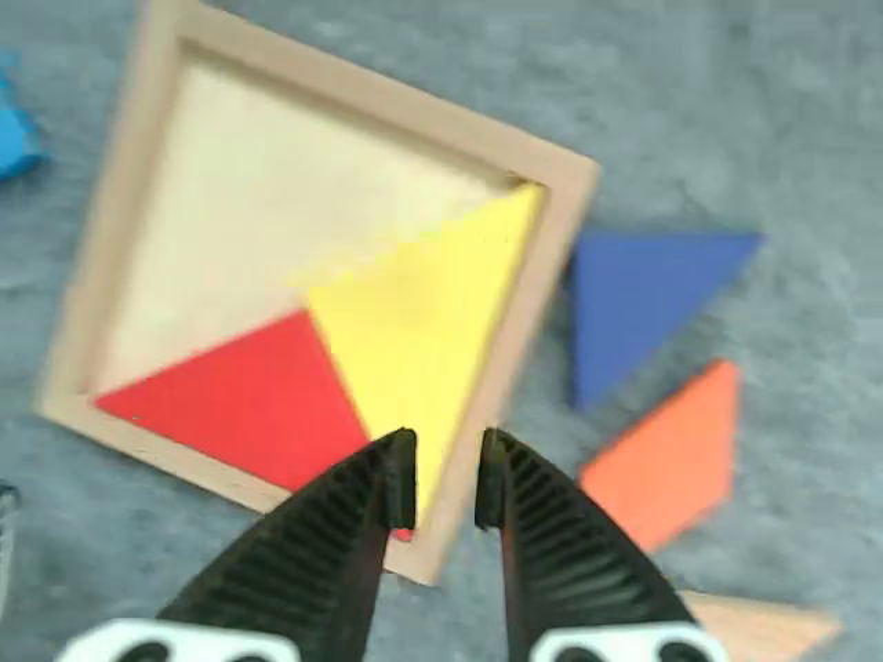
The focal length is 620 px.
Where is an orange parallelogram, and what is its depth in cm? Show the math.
Position in the image: (669, 455)
Endpoints: (648, 414), (719, 504)
Apparent size = sqrt((719 - 648)^2 + (504 - 414)^2) = 115 px
Physical size ≈ 2.9 cm
Distance from the camera = focal length * physical size / apparent size = 620 * 2.9 / 115 = 15.6 cm
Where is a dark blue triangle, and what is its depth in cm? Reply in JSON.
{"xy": [635, 297], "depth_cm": 15.9}
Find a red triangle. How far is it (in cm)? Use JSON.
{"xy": [242, 402], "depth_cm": 17.0}
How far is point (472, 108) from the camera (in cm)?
16.5
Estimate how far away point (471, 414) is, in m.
0.165
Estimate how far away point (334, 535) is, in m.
0.093
